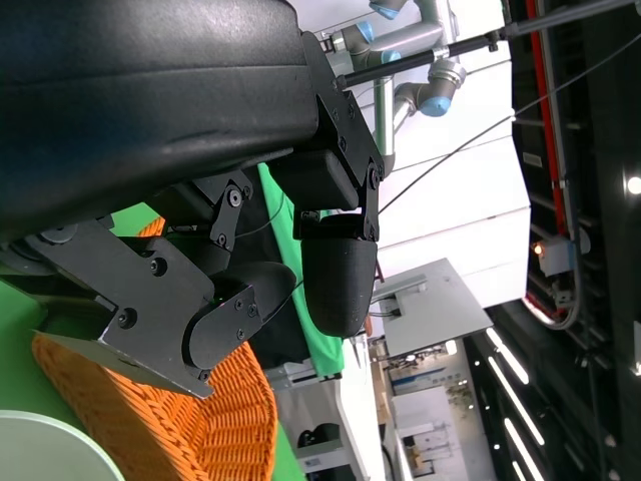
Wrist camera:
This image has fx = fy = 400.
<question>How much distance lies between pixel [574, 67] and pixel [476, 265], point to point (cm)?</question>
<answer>My estimate is 226.6 cm.</answer>
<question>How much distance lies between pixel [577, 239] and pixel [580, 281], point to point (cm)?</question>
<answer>My estimate is 42.9 cm.</answer>
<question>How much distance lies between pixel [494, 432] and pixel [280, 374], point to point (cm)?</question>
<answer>My estimate is 489.7 cm.</answer>
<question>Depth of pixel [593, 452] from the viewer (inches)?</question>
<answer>187.1 in or so.</answer>
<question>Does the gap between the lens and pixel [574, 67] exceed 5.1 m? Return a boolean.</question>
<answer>False</answer>
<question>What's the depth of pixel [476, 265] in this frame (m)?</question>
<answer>2.138 m.</answer>
